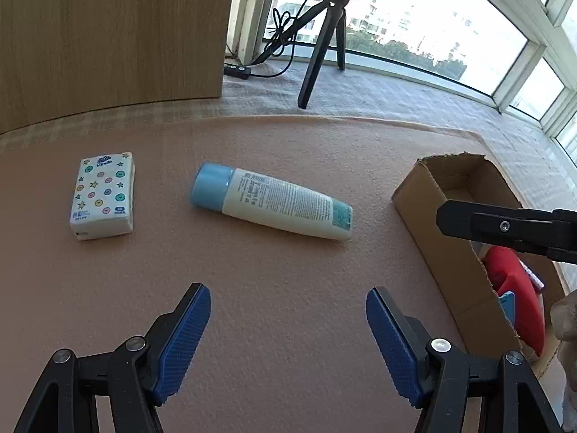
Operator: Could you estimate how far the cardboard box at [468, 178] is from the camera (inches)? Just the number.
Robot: 13.4
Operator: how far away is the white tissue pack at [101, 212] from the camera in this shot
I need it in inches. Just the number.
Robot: 7.0
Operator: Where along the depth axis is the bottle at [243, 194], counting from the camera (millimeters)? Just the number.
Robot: 223
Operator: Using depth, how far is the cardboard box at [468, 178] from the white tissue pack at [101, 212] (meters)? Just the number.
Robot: 0.441
